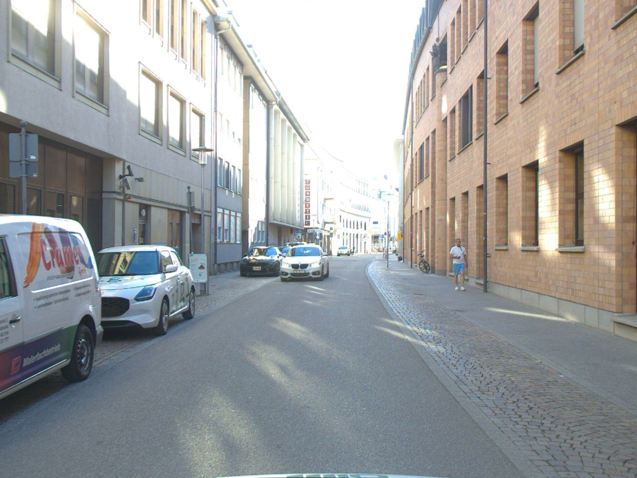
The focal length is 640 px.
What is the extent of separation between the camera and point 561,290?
14.4m

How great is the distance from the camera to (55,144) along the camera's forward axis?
1601 centimetres

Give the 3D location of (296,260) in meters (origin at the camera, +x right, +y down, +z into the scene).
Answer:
(-0.91, 0.82, 26.24)

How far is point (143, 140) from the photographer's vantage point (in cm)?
2129

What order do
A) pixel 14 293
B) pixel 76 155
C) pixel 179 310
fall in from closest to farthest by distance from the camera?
pixel 14 293, pixel 179 310, pixel 76 155

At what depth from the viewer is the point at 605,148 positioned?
39.2 ft

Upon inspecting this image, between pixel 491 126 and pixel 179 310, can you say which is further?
pixel 491 126

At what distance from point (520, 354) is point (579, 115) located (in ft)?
20.1

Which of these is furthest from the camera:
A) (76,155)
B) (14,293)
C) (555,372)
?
(76,155)

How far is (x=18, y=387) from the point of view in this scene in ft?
18.3

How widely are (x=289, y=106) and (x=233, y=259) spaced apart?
20.4m

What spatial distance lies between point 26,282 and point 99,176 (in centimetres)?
1360

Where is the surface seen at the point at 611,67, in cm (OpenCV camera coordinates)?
(529, -294, 1172)

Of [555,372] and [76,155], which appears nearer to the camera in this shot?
[555,372]

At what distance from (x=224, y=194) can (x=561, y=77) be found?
21446 millimetres

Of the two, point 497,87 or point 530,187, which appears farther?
point 497,87

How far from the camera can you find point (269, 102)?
47591 millimetres

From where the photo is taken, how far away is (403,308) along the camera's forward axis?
15.5 meters

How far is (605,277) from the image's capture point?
11962 millimetres

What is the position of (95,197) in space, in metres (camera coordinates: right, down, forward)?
(-6.39, -1.14, 18.25)

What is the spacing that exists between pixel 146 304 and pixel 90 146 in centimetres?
796

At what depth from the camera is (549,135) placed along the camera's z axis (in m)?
15.2

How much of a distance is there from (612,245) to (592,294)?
1.31m
